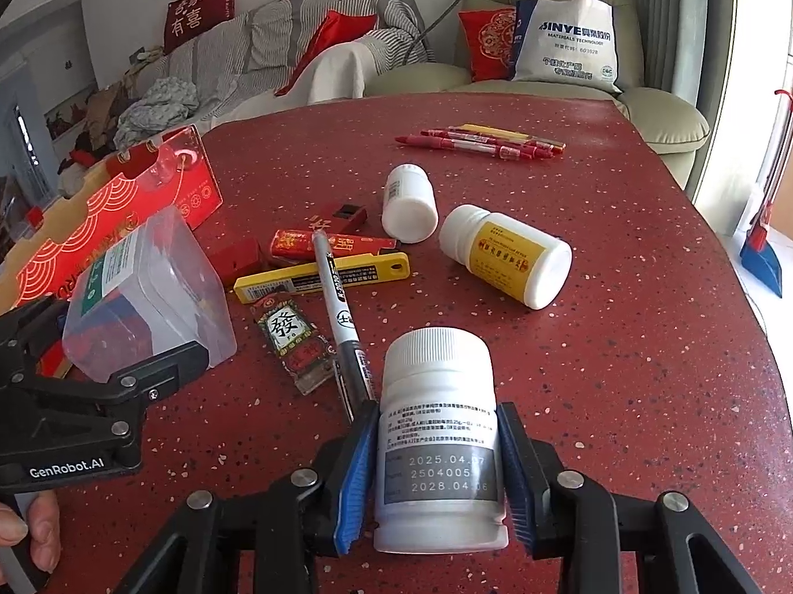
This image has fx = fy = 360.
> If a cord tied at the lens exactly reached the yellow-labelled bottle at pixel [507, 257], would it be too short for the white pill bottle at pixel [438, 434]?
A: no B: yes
A
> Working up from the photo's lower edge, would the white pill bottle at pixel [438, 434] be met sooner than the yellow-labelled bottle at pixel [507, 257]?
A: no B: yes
B
